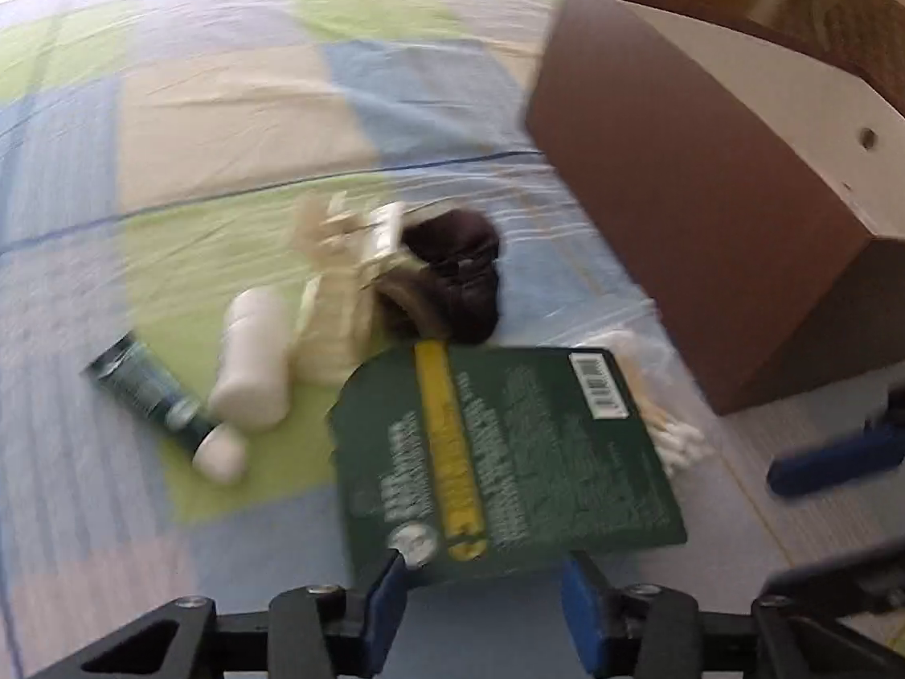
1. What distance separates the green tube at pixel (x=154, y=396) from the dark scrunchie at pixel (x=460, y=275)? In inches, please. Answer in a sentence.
In the real scene, the green tube and the dark scrunchie are separated by 5.0 inches, point to point.
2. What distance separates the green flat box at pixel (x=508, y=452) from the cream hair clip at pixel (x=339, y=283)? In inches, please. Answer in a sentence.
In the real scene, the green flat box and the cream hair clip are separated by 3.5 inches, point to point.
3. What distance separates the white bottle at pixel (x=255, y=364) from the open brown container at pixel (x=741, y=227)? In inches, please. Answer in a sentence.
In the real scene, the white bottle and the open brown container are separated by 7.8 inches, point to point.
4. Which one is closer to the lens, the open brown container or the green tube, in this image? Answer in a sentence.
Between the open brown container and the green tube, the one closer to the camera is the green tube.
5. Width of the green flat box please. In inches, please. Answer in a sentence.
Measured across, the green flat box comes to 3.9 inches.
